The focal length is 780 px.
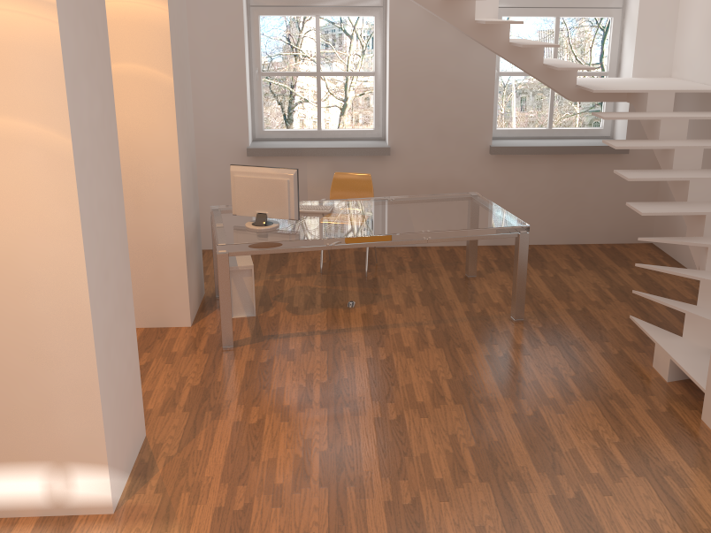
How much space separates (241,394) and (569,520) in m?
2.10

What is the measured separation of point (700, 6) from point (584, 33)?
2557 mm

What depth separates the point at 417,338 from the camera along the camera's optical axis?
560cm

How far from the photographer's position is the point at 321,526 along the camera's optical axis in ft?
11.8

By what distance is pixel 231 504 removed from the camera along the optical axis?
3.77 m

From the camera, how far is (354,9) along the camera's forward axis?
287 inches

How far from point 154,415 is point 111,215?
1.39 m

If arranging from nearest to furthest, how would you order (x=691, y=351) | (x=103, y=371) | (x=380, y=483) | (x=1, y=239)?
(x=1, y=239) < (x=103, y=371) < (x=380, y=483) < (x=691, y=351)

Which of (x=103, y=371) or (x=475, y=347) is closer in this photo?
(x=103, y=371)

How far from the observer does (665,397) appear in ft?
15.5

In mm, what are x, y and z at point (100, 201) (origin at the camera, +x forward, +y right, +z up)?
(3549, -1144, 294)

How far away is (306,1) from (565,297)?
3594 mm

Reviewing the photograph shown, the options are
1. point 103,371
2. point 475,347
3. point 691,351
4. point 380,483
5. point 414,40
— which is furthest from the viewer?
point 414,40

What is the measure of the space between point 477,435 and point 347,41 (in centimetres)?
598

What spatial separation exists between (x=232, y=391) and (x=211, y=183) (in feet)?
10.1

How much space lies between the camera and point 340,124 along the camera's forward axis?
9391 mm

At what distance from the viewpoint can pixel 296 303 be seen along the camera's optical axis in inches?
246

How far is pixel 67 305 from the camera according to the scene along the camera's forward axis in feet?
11.1

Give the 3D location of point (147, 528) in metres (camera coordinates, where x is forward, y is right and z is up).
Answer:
(3.61, -0.94, -1.19)

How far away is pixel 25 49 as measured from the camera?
3.04 meters

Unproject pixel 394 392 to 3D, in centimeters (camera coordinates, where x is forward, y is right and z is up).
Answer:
(482, 24, -78)

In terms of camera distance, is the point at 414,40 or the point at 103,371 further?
the point at 414,40

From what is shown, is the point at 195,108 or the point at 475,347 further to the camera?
the point at 195,108
